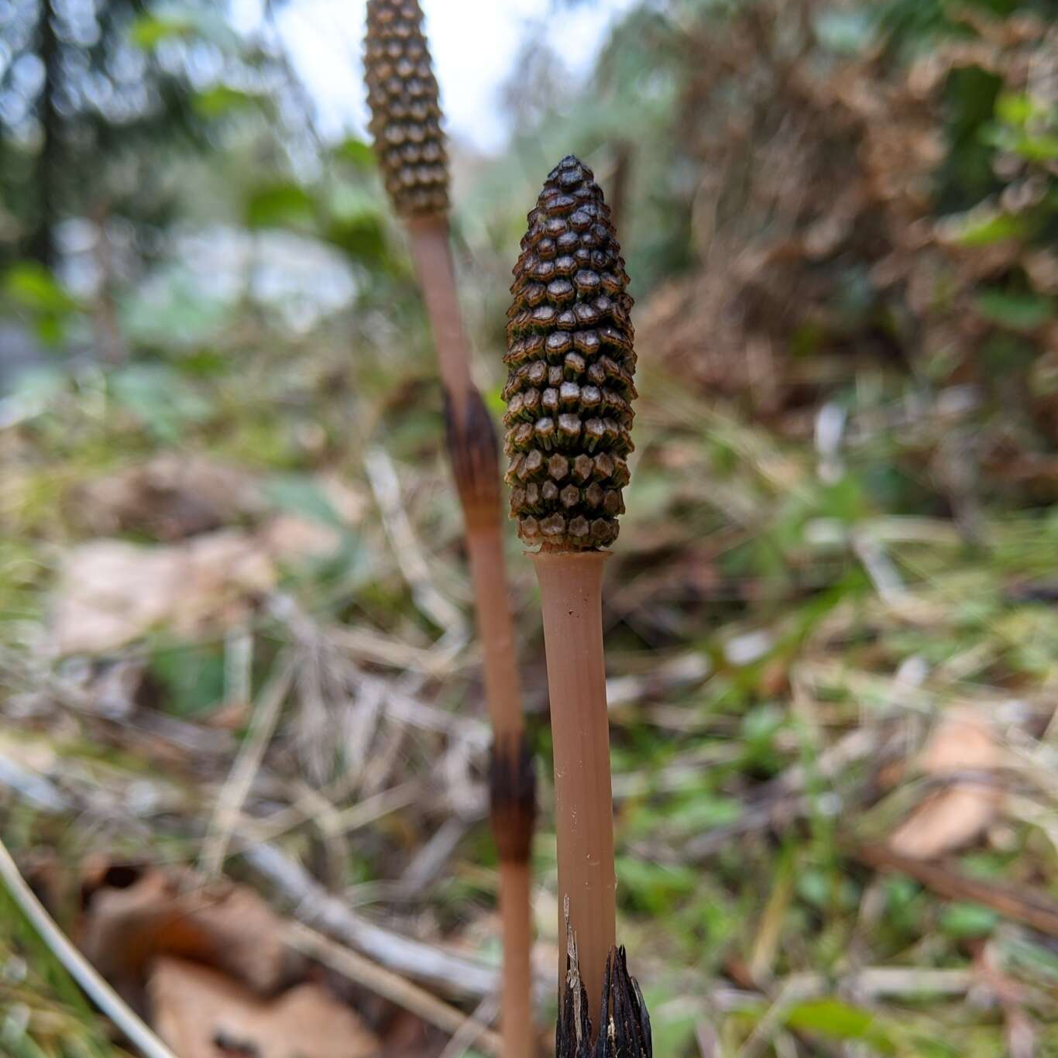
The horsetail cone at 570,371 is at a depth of 4 inches.
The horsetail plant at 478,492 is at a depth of 5 inches.
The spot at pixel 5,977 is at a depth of 7 inches.
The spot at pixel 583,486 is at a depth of 4 inches.
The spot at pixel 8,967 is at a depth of 7 inches.
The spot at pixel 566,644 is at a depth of 4 inches.
